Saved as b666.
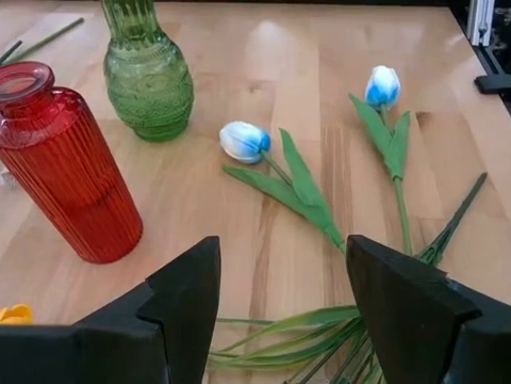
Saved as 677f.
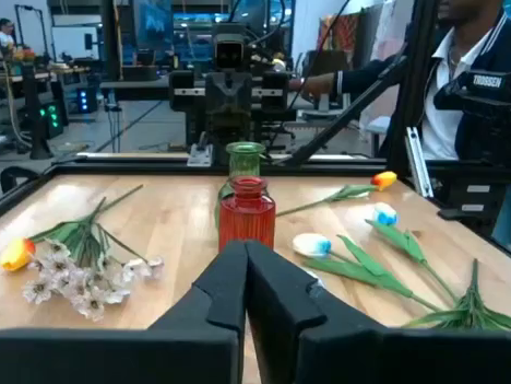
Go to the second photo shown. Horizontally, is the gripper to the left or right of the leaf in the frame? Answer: Left.
